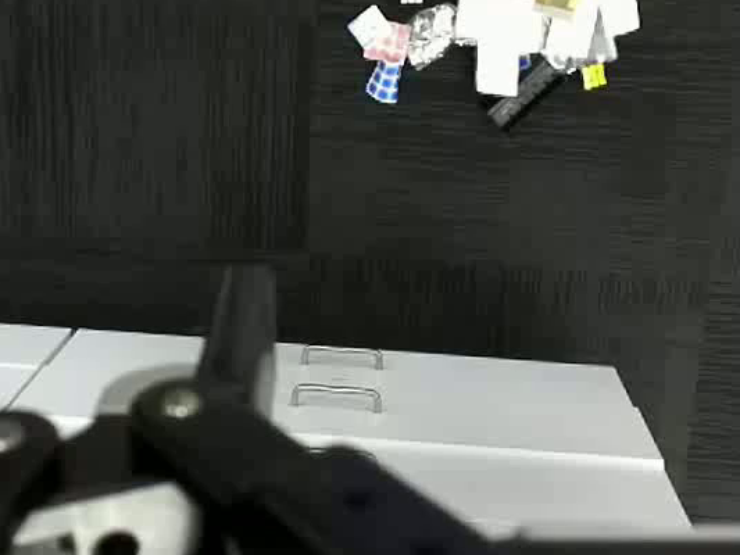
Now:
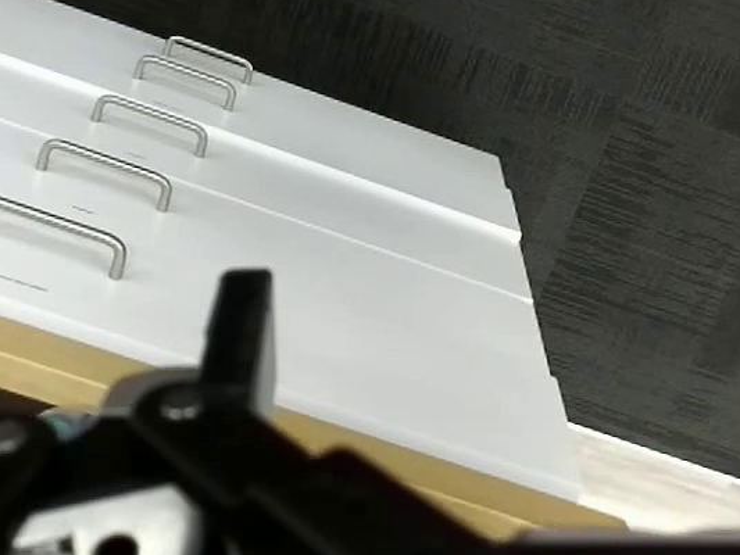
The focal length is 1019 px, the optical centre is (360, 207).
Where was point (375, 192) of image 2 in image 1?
[527, 457]
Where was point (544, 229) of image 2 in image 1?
[672, 410]
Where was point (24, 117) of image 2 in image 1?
hidden
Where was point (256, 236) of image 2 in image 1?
out of view
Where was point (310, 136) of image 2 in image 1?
[452, 413]
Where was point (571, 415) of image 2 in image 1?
out of view
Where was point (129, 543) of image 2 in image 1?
on the gripper
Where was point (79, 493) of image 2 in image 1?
on the gripper
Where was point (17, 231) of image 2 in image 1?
out of view
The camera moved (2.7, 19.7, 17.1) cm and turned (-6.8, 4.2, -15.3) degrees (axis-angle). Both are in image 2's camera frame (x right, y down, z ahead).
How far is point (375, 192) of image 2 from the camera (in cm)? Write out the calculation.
Match in image 1: (527, 457)
Lens distortion: small
Without the rotation = (527, 457) rotated by (6.8, -4.2, 15.3) degrees = (395, 356)
Parallax in y = 356 - 192 = 164 px
Pixels from centre = 356 - 207 = 149 px
Depth = (focal length * move down - pixels from centre * move ahead) / parallax = (1019 * 19.7 - 149 * 17.1) / 164 = (20074.3 - 2547.9) / 164 = 17526.4 / 164 = 106.9 cm
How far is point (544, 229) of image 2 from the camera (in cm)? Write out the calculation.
Match in image 1: (672, 410)
Lens distortion: small
Without the rotation = (672, 410) rotated by (6.8, -4.2, 15.3) degrees = (541, 348)
Parallax in y = 348 - 229 = 119 px
Pixels from centre = 348 - 207 = 141 px
Depth = (focal length * move down - pixels from centre * move ahead) / parallax = (1019 * 19.7 - 141 * 17.1) / 119 = (20074.3 - 2411.1) / 119 = 17663.2 / 119 = 148.4 cm
